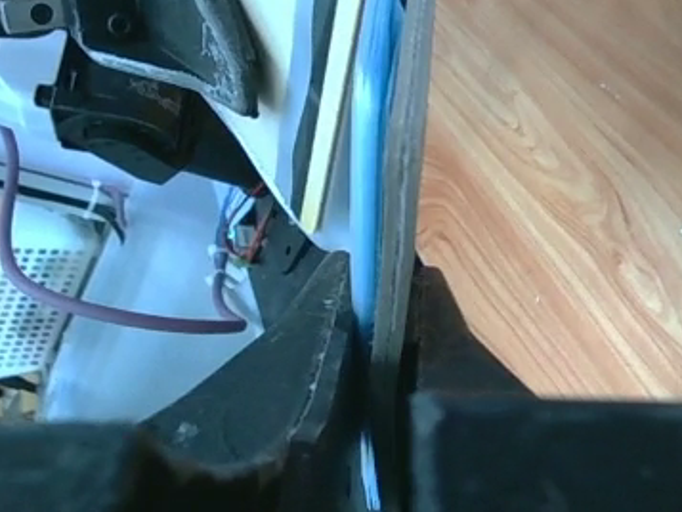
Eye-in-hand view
### Is the surface at (x=663, y=298) further back in the scene than the surface at (x=314, y=341)?
Yes.

### how far away is the surface at (x=568, y=178) from the camera in this shot
[centimeters] Number only.
31.5

### Depth to the surface at (x=585, y=83), please. [centimeters] Number only.
31.7

### What's the distance from my viewpoint to the surface at (x=426, y=256) in centimeters? Number only.
38.9

### Tell me how far into the scene the surface at (x=193, y=415) sits, measured from the camera. [centimeters] Number only.
8.3

### please estimate depth for the surface at (x=211, y=214)
[centimeters] Number only.
66.0

### Q: distance between the surface at (x=568, y=178) and the surface at (x=585, y=83) in centimeters? Number only.
4.0

